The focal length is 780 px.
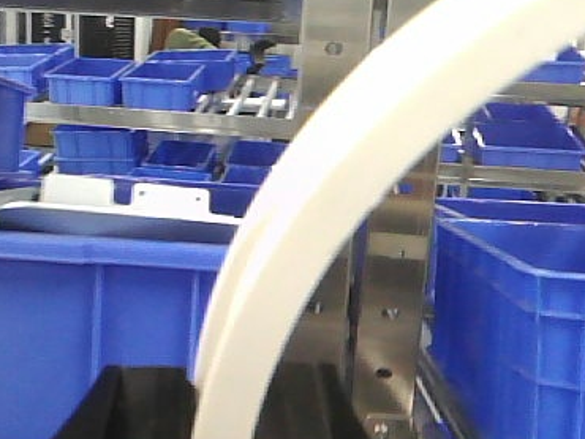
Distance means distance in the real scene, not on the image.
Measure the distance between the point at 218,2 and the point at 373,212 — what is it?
31.68 inches

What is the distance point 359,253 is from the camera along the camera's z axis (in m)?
0.579

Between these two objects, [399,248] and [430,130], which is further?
[399,248]

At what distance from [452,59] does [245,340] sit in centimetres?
4.0

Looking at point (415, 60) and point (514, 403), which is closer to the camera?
point (415, 60)

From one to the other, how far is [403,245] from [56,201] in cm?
24.5

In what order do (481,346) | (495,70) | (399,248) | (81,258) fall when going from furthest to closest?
1. (481,346)
2. (399,248)
3. (81,258)
4. (495,70)

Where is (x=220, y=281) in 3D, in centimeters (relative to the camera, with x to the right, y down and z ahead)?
(-1.0, 0.9, 10.9)

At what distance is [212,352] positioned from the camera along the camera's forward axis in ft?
0.320

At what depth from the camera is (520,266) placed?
58.1 cm

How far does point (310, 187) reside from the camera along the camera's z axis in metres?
0.093

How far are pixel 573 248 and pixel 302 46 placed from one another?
52.1 centimetres

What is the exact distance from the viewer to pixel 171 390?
10.3 cm

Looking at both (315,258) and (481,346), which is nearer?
(315,258)

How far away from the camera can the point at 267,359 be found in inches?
3.73

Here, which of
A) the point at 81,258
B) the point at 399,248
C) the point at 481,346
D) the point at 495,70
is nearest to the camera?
the point at 495,70

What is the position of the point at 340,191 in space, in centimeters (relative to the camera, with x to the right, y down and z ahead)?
(0.6, -0.3, 9.3)

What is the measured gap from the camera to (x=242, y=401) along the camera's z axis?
3.71 inches

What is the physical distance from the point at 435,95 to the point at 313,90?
48.5 centimetres

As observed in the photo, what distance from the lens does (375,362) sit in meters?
0.583

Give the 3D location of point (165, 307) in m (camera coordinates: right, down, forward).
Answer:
(-0.082, 0.057, 0.506)

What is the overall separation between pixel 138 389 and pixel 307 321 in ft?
1.632

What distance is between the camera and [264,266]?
0.095m
